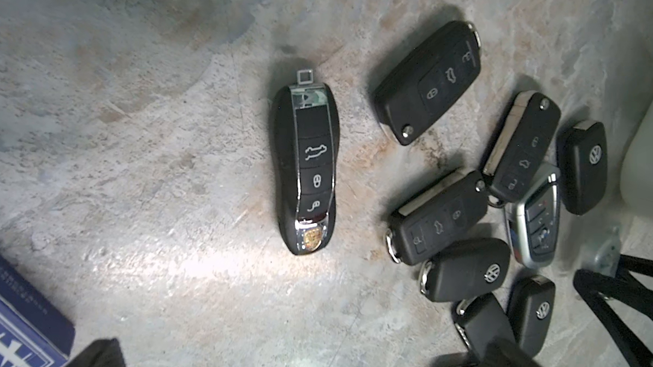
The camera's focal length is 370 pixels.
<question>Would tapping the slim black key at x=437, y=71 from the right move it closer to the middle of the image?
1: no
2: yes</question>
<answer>2</answer>
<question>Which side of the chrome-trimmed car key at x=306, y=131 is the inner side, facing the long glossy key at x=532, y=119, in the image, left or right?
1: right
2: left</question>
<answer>1</answer>
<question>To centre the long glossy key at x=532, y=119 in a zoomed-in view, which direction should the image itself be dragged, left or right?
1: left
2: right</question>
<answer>1</answer>
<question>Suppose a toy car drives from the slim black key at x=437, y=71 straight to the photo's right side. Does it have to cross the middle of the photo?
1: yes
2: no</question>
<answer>2</answer>
